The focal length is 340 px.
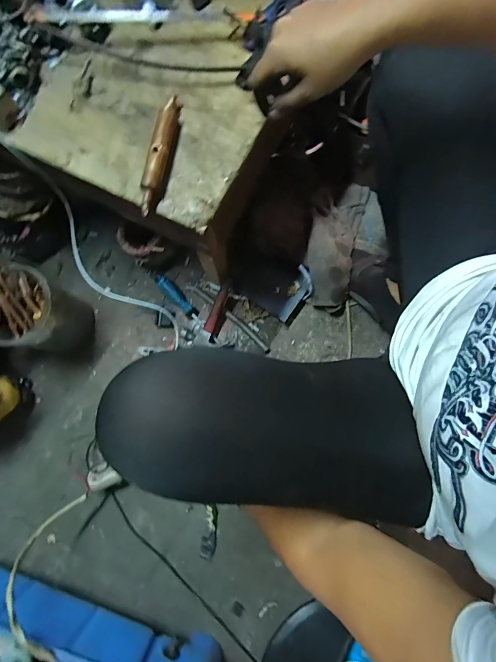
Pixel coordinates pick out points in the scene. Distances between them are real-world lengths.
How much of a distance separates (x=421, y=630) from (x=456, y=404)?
0.15 m

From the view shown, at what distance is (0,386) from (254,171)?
662mm

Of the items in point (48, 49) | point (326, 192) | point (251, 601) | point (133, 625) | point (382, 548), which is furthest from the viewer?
point (326, 192)

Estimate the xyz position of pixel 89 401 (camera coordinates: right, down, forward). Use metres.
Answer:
(-0.327, 0.144, 0.711)

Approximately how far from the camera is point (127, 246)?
2.233 feet

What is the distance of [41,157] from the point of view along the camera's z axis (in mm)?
445

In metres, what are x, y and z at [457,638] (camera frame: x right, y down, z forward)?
(0.115, 0.167, 0.187)

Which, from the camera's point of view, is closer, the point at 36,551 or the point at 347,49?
the point at 347,49

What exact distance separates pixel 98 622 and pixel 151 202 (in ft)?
2.13

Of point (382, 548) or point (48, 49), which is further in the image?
point (48, 49)

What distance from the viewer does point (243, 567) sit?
652 mm

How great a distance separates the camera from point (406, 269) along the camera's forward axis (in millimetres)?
585

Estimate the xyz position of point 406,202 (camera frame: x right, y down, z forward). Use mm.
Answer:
(248, -200, 533)

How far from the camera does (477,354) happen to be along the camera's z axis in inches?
10.24

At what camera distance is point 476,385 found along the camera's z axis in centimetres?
23.2

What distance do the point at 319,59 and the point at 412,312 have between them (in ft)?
0.93

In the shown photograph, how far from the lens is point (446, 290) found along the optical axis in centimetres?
40.1

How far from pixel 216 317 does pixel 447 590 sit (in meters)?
0.55

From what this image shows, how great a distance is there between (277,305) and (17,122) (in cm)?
50.7

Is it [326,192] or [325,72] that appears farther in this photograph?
[326,192]

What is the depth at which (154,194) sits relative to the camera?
0.42 m

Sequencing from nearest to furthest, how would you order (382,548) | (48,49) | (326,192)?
(382,548) < (48,49) < (326,192)

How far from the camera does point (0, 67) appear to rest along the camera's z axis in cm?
43.4
